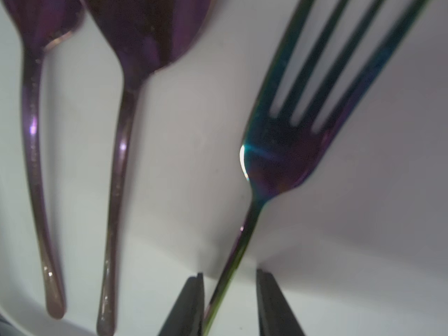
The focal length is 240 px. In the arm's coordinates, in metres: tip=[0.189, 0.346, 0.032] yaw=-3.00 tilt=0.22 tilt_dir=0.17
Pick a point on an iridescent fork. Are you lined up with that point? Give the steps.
Iridescent fork: at (283, 157)
Where the gripper would land: (222, 277)
Error right in the picture ≈ 0.018 m
Error up in the picture ≈ 0.056 m
Picture right, in the arm's axes = (cos(yaw), sin(yaw)) = (cos(-3.00), sin(-3.00)) = (-0.990, -0.141)
Picture up, in the arm's axes = (-sin(yaw), cos(yaw)) = (0.141, -0.990)
Move = error right × picture right + error up × picture up = 0.018 × (-0.990, -0.141) + 0.056 × (0.141, -0.990) = (-0.010, -0.058) m
New position = tip + move = (0.189, 0.346) + (-0.010, -0.058) = (0.179, 0.288) m
Length of the move = √((-0.010)² + (-0.058)²) = 0.059 m
Lined up (within 0.02 m)? 0.059 ≥ 0.02, so no
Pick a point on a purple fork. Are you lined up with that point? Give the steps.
Purple fork: at (35, 14)
Where the gripper would land: (222, 277)
Error right in the picture ≈ -0.051 m
Error up in the picture ≈ 0.090 m
Picture right, in the arm's axes = (cos(yaw), sin(yaw)) = (cos(-3.00), sin(-3.00)) = (-0.990, -0.141)
Picture up, in the arm's axes = (-sin(yaw), cos(yaw)) = (0.141, -0.990)
Move = error right × picture right + error up × picture up = -0.051 × (-0.990, -0.141) + 0.090 × (0.141, -0.990) = (0.063, -0.082) m
New position = tip + move = (0.189, 0.346) + (0.063, -0.082) = (0.252, 0.264) m
Length of the move = √(0.063² + (-0.082)²) = 0.103 m
Lined up (within 0.02 m)? 0.103 ≥ 0.02, so no
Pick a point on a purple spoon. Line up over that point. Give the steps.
Purple spoon: at (152, 7)
Where the gripper would land: (222, 277)
Error right in the picture ≈ -0.016 m
Error up in the picture ≈ 0.091 m
Picture right, in the arm's axes = (cos(yaw), sin(yaw)) = (cos(-3.00), sin(-3.00)) = (-0.990, -0.141)
Picture up, in the arm's axes = (-sin(yaw), cos(yaw)) = (0.141, -0.990)
Move = error right × picture right + error up × picture up = -0.016 × (-0.990, -0.141) + 0.091 × (0.141, -0.990) = (0.029, -0.088) m
New position = tip + move = (0.189, 0.346) + (0.029, -0.088) = (0.218, 0.258) m
Length of the move = √(0.029² + (-0.088)²) = 0.093 m
Lined up before the move (within 0.02 m)? 0.093 ≥ 0.02, so no
